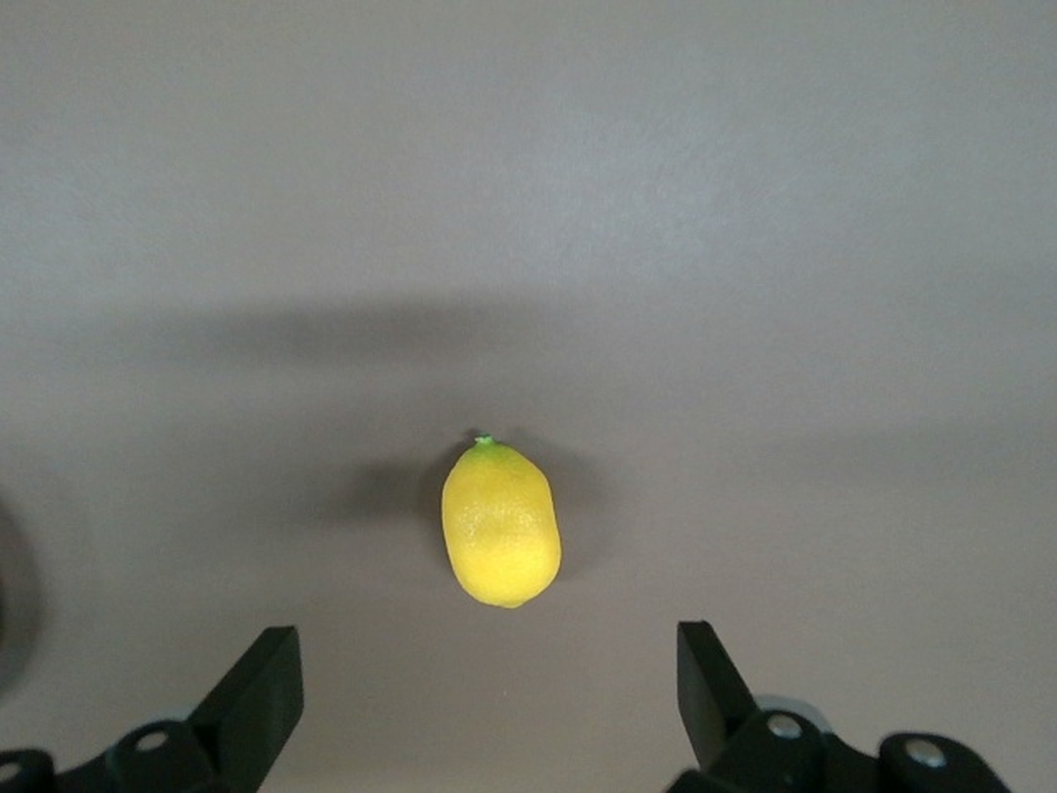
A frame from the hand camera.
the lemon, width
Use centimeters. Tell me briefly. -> Close to 5.7 cm.
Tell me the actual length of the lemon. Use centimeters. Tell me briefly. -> Roughly 9.2 cm at its longest.
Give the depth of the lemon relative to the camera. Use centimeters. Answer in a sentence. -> Its depth is about 31.6 cm.
